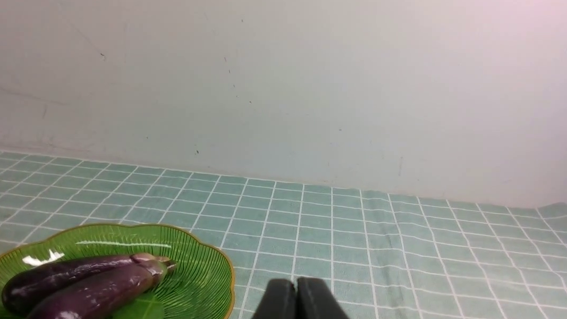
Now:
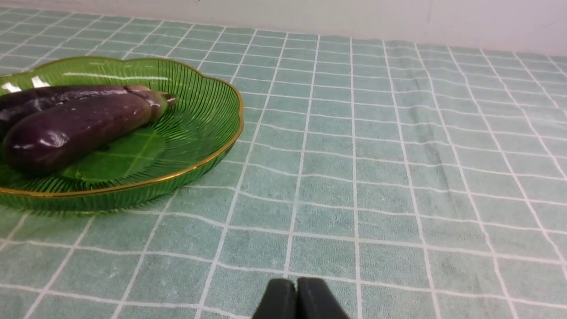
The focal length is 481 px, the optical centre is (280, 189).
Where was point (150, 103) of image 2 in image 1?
[152, 272]
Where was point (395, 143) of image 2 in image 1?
[369, 308]
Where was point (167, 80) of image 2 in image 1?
[168, 247]
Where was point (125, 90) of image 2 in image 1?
[130, 259]
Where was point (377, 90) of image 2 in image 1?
[354, 246]
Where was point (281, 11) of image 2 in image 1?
[270, 164]
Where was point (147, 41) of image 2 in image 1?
[150, 193]
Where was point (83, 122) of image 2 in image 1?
[94, 300]
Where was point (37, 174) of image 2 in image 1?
out of view
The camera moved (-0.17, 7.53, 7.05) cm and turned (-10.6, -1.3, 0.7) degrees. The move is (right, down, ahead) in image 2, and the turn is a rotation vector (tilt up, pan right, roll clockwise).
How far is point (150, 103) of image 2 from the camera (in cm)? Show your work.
Match in image 1: (152, 272)
Lens distortion: small
Without the rotation = (152, 272) rotated by (10.6, 1.3, -0.7) degrees = (166, 183)
Disparity in y = 183 - 103 = 80 px
Pixels from centre = 183 - 189 = -6 px
Depth = (focal length · move down - pixels from centre · move ahead) / disparity = (481 · 7.53 - (-6) · 7.05) / 80 = (3621.93 - (-42.3)) / 80 = 3664.23 / 80 = 45.8 cm
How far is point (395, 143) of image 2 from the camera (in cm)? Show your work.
Match in image 1: (369, 308)
Lens distortion: small
Without the rotation = (369, 308) rotated by (10.6, 1.3, -0.7) degrees = (379, 216)
Disparity in y = 216 - 143 = 73 px
Pixels from centre = 216 - 189 = 27 px
Depth = (focal length · move down - pixels from centre · move ahead) / disparity = (481 · 7.53 - 27 · 7.05) / 73 = (3621.93 - 190.35) / 73 = 3431.58 / 73 = 47.0 cm
